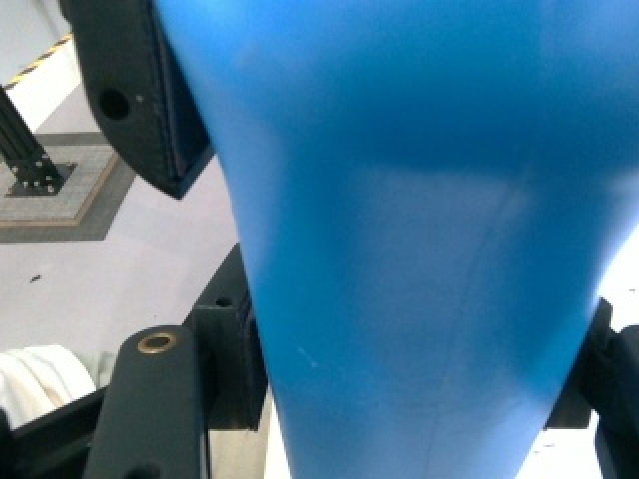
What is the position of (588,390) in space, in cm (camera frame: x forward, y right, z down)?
(7.2, 4.6, 2.6)

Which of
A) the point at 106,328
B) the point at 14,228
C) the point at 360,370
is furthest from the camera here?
the point at 14,228

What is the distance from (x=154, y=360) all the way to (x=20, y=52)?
1675mm

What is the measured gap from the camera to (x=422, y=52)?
0.112ft

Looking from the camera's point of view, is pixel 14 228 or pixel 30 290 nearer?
pixel 30 290

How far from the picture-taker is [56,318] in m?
0.825

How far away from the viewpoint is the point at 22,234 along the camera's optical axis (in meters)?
0.982

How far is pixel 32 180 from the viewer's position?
101.8 centimetres

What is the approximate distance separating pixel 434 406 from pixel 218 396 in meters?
0.037

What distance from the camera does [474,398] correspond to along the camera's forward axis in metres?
0.061

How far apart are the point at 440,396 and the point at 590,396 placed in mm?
31

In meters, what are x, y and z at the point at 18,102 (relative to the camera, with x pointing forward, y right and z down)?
(1.192, -0.798, -0.365)

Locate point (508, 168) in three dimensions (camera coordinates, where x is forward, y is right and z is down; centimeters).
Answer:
(3.9, 1.8, -0.7)

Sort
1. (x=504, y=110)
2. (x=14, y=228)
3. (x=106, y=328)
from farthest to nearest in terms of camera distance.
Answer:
(x=14, y=228), (x=106, y=328), (x=504, y=110)

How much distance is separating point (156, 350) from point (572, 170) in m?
0.061

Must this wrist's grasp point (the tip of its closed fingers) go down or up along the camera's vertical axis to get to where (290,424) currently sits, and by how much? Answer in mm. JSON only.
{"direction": "down", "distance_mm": 26}

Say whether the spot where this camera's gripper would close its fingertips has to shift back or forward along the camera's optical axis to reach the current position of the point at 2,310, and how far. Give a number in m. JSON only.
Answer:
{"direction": "forward", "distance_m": 0.730}

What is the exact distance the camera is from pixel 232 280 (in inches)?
3.25

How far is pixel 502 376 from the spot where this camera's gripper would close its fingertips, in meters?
0.055

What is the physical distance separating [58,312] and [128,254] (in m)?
0.167

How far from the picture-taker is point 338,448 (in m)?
0.073

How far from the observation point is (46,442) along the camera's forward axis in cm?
6.3

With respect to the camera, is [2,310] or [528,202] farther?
[2,310]

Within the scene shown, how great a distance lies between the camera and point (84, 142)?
117.4cm

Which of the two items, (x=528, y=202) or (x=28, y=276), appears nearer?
(x=528, y=202)

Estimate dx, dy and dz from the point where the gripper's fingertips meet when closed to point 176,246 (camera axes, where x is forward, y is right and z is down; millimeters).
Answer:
(833, -318, 9)
